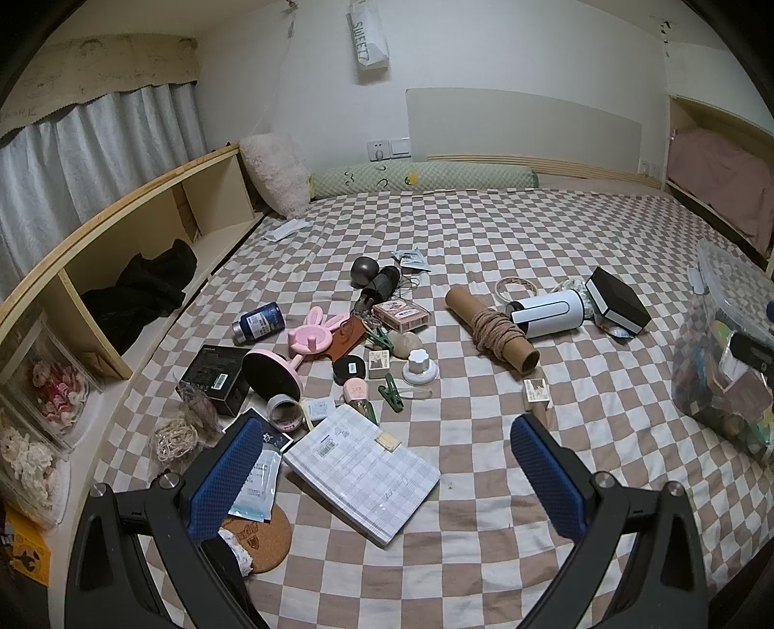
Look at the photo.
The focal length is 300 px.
Of the blue can and the checkered bedspread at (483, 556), nearest the camera position is the checkered bedspread.
Comparing the cork coaster and the black box, the smaller distance from the camera belongs to the cork coaster.
Edge to edge, the blue can spans 0.05 m.
The grid-ruled notebook sits 0.29 m from the camera.
Of the pink rabbit-shaped holder and the white cylinder, the shallower in depth is the white cylinder.
